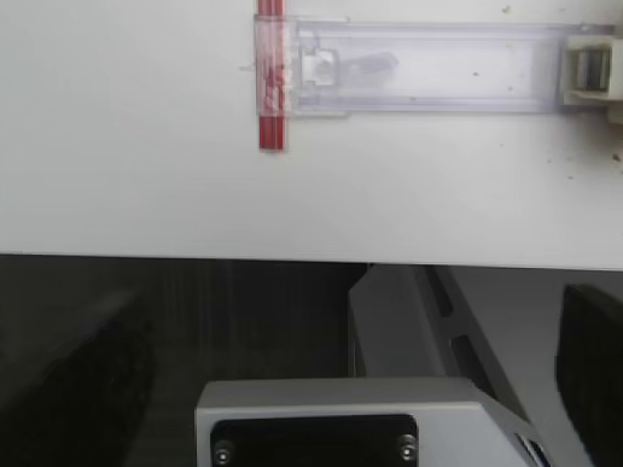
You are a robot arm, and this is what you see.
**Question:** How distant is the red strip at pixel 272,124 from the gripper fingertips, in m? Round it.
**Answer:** 0.14m

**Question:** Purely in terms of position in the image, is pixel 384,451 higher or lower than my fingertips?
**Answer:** lower

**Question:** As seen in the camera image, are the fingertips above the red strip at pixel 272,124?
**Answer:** no

